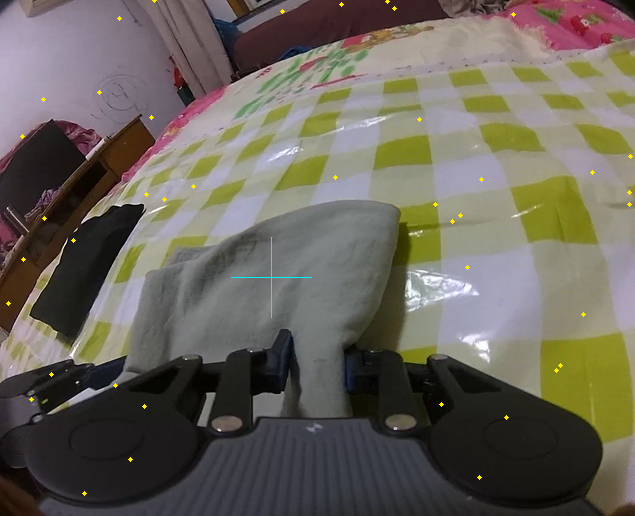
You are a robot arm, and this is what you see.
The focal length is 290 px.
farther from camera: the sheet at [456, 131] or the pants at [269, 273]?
The sheet
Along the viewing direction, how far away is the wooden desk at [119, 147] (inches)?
About 49.8in
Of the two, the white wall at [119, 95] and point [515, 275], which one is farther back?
The white wall at [119, 95]
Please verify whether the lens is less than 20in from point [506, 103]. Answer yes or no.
Yes
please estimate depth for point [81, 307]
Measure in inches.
About 12.5in
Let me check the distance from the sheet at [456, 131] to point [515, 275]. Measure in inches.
About 7.3in
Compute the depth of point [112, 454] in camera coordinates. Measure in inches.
About 1.5in
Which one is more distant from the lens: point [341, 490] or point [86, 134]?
Point [86, 134]
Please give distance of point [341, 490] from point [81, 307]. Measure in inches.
About 16.8in
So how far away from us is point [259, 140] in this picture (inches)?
About 16.9in
